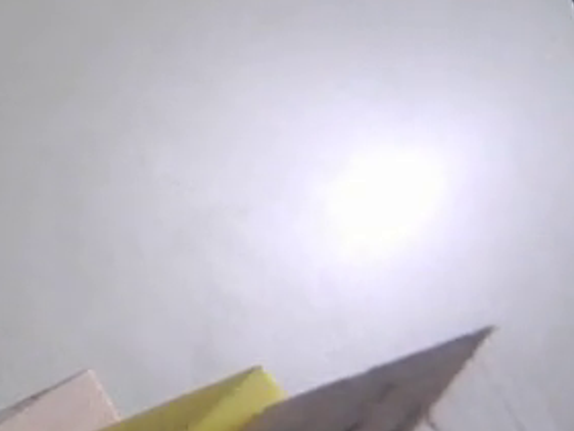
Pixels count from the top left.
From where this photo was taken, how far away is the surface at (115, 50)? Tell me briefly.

It's about 15.9 in away.

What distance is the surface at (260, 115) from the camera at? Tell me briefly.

18.1 in, roughly.

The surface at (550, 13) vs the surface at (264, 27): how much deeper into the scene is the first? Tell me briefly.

The surface at (550, 13) is farther by 11.4 in.

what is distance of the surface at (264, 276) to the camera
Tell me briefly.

About 16.4 in.

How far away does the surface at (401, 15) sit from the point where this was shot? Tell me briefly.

It's about 23.8 in away.

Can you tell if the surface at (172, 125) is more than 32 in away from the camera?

no

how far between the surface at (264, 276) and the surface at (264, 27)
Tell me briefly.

I get 5.4 in.

